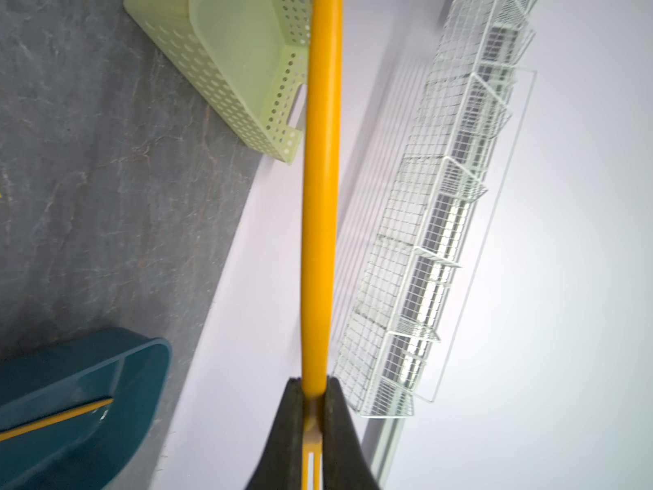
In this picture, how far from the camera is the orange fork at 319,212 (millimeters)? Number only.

63

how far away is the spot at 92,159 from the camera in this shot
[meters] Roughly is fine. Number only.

0.23

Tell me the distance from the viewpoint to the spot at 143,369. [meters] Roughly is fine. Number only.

0.34

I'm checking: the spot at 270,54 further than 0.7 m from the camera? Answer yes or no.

no

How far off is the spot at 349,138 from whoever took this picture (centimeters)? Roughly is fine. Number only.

56

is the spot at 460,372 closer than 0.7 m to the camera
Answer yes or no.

yes

